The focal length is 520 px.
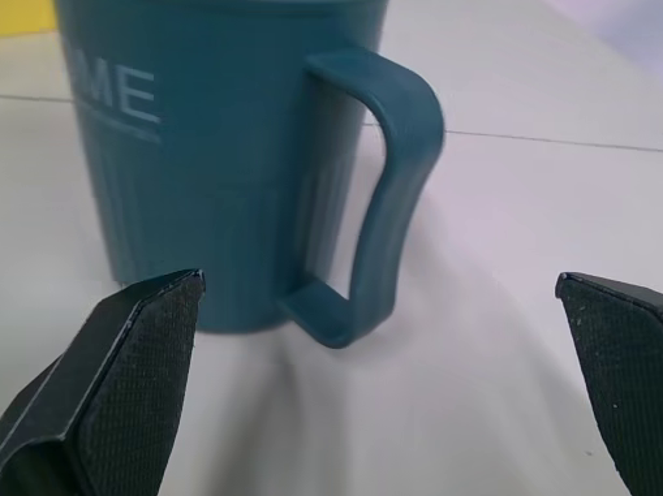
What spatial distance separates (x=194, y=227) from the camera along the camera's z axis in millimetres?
132

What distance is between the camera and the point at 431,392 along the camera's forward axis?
15.4cm

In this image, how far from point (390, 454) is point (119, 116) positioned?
4.27 inches

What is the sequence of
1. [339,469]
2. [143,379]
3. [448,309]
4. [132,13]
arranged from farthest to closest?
[448,309] > [339,469] > [132,13] > [143,379]

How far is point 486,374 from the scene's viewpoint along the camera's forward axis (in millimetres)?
162

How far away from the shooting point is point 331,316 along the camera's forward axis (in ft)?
0.493

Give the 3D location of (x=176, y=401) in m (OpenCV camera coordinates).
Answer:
(-0.026, 0.025, 0.084)

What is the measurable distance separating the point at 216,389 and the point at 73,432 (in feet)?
0.297

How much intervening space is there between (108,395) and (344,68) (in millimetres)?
80

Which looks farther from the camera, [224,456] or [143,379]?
[224,456]

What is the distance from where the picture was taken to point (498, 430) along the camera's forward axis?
0.147 m

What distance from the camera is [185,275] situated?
0.092 meters

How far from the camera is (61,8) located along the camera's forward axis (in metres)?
0.108

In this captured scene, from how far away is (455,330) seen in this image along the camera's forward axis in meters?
0.176

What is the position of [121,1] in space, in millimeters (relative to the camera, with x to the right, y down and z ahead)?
(-40, -47, 98)

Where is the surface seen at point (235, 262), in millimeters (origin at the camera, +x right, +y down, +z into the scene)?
(-27, 4, 141)

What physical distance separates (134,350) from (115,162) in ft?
0.233

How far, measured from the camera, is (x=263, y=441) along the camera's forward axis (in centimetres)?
13.4

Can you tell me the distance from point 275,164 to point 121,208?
0.044 meters

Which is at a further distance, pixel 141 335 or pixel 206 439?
pixel 206 439

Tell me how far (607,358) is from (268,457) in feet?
0.279

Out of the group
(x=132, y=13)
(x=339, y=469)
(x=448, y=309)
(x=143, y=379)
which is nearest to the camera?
(x=143, y=379)
